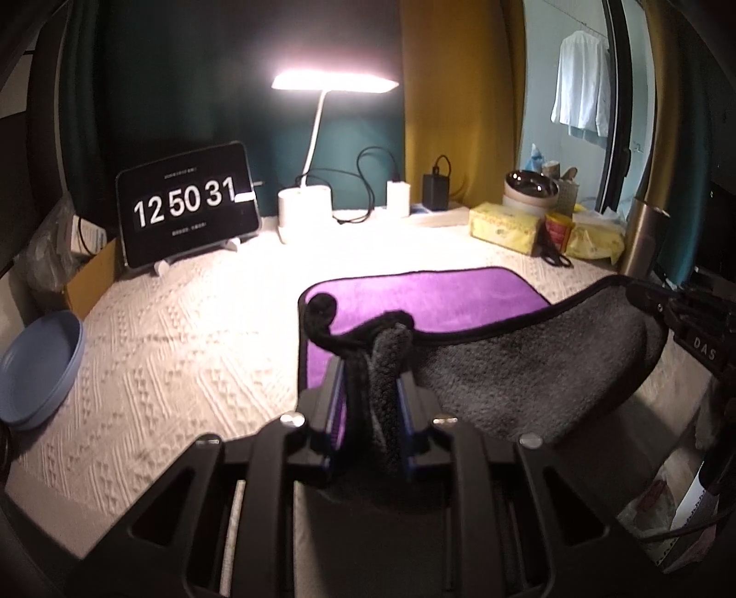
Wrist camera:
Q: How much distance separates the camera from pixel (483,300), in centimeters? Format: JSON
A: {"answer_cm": 31}
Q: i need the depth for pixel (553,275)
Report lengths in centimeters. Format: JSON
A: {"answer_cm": 37}
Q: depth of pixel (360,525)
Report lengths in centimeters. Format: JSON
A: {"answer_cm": 13}
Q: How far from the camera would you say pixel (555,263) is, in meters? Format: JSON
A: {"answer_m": 0.40}
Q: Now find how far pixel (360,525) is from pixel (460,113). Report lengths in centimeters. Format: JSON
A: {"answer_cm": 62}
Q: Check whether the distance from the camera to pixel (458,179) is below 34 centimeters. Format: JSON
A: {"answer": false}
